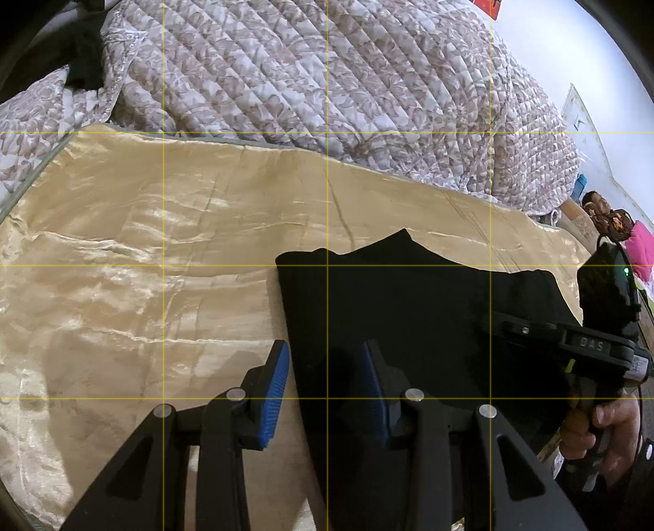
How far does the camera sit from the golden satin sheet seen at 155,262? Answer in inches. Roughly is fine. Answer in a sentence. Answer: That's 7 in.
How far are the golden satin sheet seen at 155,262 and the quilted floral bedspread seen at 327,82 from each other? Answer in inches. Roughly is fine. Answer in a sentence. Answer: It's about 15 in.
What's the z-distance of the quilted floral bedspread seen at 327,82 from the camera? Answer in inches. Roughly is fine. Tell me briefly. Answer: 13 in or so.
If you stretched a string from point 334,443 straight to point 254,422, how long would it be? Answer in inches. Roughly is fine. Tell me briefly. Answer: About 2 in, straight-line.
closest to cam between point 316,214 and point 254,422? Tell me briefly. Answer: Point 254,422, I think.
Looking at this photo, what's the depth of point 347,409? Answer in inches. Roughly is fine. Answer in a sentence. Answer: It's 4 in away.
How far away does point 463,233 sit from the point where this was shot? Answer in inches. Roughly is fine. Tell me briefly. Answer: Approximately 13 in.
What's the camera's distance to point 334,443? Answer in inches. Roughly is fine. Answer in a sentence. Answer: It's about 4 in away.
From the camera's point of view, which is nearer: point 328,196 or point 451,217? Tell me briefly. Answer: Going with point 328,196.
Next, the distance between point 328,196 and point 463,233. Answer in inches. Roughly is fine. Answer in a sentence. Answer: The distance is about 8 in.
